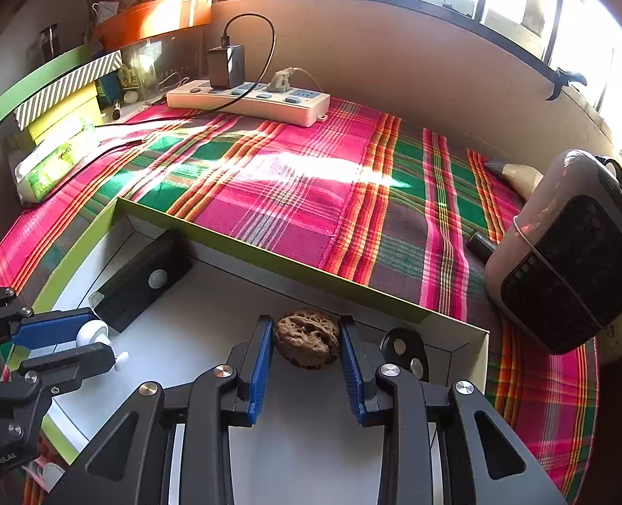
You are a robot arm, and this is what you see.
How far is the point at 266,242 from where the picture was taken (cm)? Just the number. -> 16.5
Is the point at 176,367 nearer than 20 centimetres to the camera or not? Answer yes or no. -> yes
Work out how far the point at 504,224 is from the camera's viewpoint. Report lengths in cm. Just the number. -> 21.7
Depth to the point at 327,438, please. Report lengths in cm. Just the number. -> 9.8
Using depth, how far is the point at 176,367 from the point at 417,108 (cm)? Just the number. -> 47.6
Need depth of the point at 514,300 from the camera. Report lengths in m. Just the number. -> 0.127
